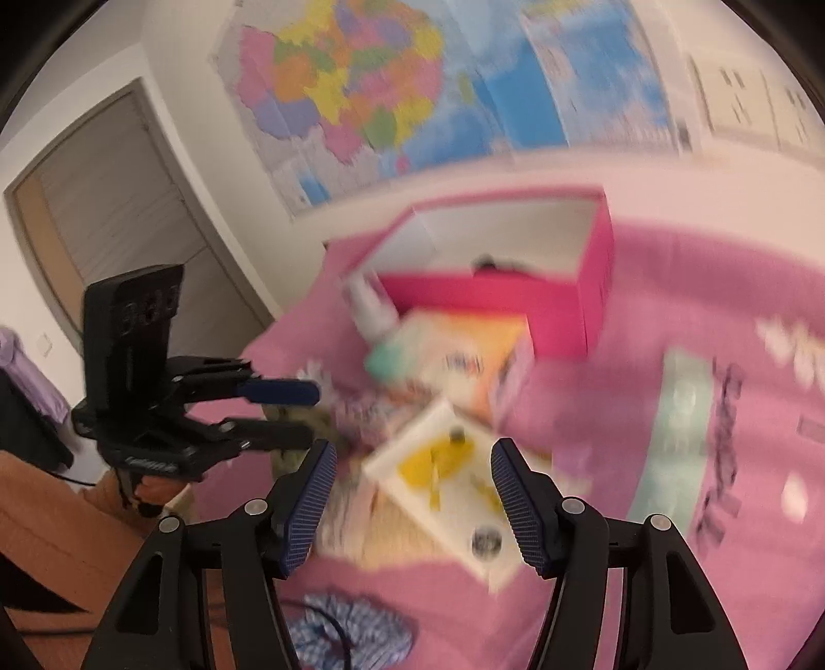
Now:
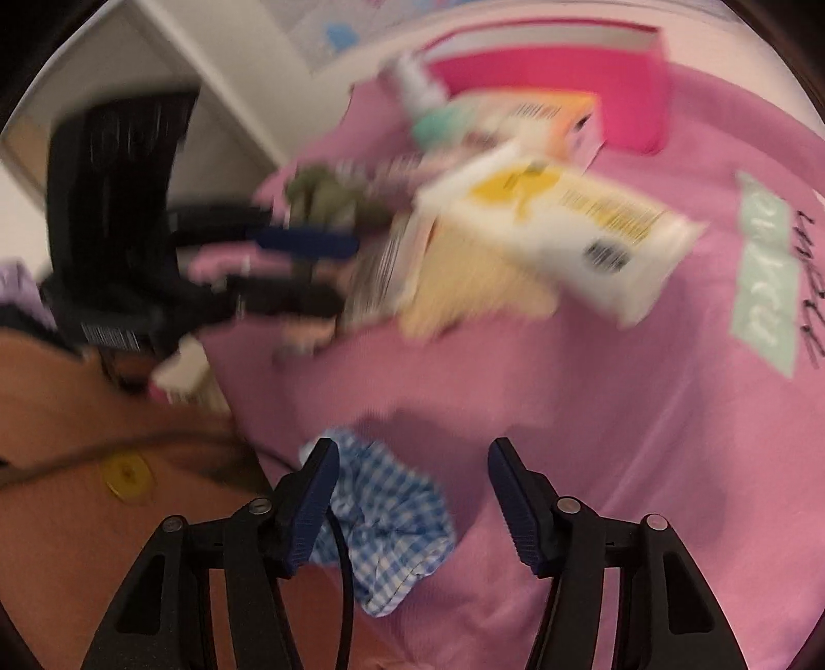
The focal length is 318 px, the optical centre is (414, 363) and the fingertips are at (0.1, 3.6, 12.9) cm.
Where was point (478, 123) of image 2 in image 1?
[418, 372]
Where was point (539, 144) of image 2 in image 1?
[464, 402]
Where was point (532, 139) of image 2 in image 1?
[458, 397]
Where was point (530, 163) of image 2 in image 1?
[455, 428]
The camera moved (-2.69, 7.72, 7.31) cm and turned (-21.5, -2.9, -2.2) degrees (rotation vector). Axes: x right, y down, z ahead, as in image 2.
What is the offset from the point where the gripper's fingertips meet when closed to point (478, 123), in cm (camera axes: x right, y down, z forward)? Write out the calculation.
Match in image 1: (418, 372)
Lens distortion: too large to triangulate
Depth by eye ≈ 16.5 cm
Right of the camera ≈ 4.3 cm
Down from the camera ≈ -16.1 cm
From the fingertips = (right, down, depth) − fingertips = (4.3, -16.1, 16.5) − (0.1, 3.6, 12.9) = (4.2, -19.7, 3.6) cm
If I closed now, would that point be between the fingertips? no
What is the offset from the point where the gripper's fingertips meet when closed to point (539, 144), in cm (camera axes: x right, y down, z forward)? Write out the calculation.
Match in image 1: (464, 402)
Lens distortion: too large to triangulate
Depth by eye ≈ 14.9 cm
Right of the camera ≈ 7.6 cm
Down from the camera ≈ -13.4 cm
From the fingertips = (right, down, depth) − fingertips = (7.6, -13.4, 14.9) − (0.1, 3.6, 12.9) = (7.5, -17.0, 2.0) cm
If I closed now, would that point be between the fingertips? no
